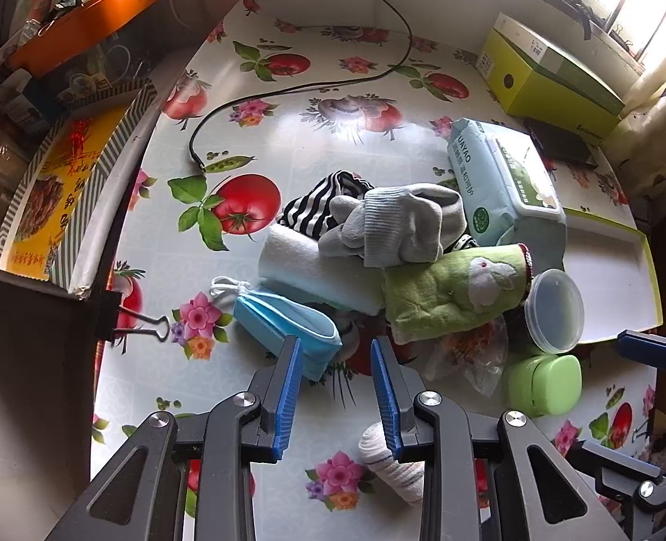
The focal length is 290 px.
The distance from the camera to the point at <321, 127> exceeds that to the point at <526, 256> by 12.6cm.
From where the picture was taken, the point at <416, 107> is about 32.2cm away.
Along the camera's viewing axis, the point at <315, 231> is 21.3cm out.
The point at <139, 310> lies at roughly 22.4cm from the camera.
